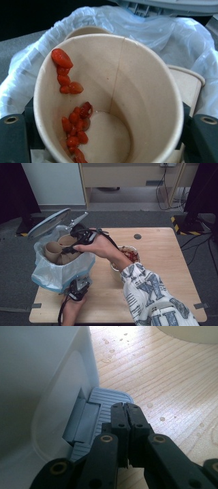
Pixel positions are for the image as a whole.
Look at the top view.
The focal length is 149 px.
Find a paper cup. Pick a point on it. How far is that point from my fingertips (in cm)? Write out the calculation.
Where the fingertips would meet: pixel (99, 90), depth ≈ 11.2 cm
Paper cup: pixel (107, 101), depth ≈ 16.2 cm
Ahead = object depth - fingertip depth = 16.2 - 11.2 = 5.0 cm
Right of the fingertips ≈ 1.3 cm
Down from the fingertips ≈ 1.6 cm
Straight-line distance = √(ahead² + right² + down²) = √(5.0² + 1.3² + 1.6²) = 5.4 cm
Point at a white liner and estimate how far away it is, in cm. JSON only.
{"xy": [154, 30], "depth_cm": 17.9}
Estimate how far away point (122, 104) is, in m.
0.149
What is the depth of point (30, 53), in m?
0.165
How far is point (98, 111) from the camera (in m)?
0.170
